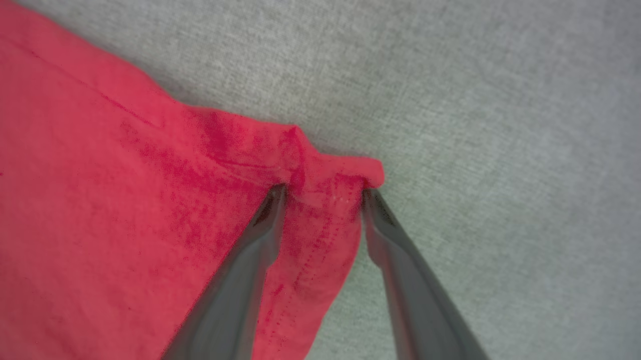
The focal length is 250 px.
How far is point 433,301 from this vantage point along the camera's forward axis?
2.39 inches

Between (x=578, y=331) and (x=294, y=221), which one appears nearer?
(x=294, y=221)

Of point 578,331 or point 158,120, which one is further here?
point 578,331

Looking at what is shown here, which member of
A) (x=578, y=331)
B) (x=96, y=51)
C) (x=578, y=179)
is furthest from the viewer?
(x=578, y=331)

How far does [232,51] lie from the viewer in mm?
77

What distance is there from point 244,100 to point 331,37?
35 millimetres

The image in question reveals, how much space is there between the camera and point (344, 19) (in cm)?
7.6

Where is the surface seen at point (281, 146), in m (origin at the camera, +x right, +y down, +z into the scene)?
(-0.013, -0.010, 0.086)

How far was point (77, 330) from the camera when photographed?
10.4 centimetres

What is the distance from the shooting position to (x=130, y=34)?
0.242 feet

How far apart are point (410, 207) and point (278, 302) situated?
0.07 m

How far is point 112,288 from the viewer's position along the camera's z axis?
0.10 meters

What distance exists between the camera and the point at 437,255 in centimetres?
10.2

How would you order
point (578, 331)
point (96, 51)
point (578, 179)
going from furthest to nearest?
point (578, 331), point (578, 179), point (96, 51)

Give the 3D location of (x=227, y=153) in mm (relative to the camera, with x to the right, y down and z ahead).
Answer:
(-33, -8, 88)

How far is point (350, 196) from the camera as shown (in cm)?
9.4

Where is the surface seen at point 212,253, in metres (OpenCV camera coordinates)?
(-0.043, 0.032, 0.099)

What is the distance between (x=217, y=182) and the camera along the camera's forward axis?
0.302ft

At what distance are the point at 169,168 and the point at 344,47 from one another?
0.07m

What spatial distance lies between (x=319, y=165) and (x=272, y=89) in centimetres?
3.0

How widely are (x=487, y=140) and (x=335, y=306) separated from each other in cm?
9.2

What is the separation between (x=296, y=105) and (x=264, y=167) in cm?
2.6
